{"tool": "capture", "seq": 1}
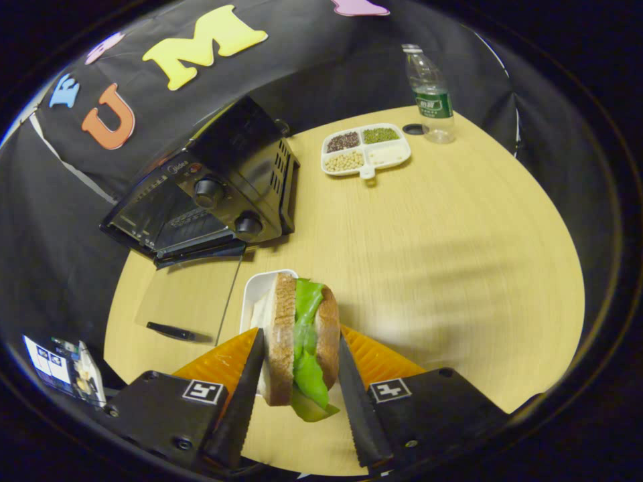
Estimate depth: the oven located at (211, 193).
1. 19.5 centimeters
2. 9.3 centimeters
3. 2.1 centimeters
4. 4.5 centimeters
1. 19.5 centimeters
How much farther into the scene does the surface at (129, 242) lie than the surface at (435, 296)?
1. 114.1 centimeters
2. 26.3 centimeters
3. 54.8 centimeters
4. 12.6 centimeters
4. 12.6 centimeters
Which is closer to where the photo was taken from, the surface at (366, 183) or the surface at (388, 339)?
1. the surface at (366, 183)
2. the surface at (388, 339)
2. the surface at (388, 339)
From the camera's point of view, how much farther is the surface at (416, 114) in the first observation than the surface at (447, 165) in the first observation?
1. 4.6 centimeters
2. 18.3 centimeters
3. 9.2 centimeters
3. 9.2 centimeters
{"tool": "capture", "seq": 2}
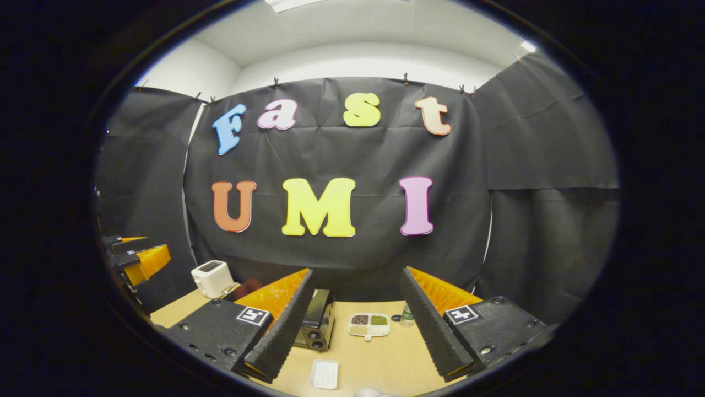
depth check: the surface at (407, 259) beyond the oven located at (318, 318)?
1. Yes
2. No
1. Yes
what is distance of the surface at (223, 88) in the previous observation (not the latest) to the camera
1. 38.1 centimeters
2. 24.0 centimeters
1. 38.1 centimeters
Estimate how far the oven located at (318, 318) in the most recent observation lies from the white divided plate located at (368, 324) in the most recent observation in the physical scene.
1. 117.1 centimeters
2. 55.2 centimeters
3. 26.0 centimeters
3. 26.0 centimeters
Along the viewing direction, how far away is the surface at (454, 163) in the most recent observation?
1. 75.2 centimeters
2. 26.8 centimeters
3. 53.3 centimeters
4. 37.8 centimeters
1. 75.2 centimeters
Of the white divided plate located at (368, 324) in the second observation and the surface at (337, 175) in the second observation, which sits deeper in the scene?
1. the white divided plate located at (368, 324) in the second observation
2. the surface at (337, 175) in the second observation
2. the surface at (337, 175) in the second observation
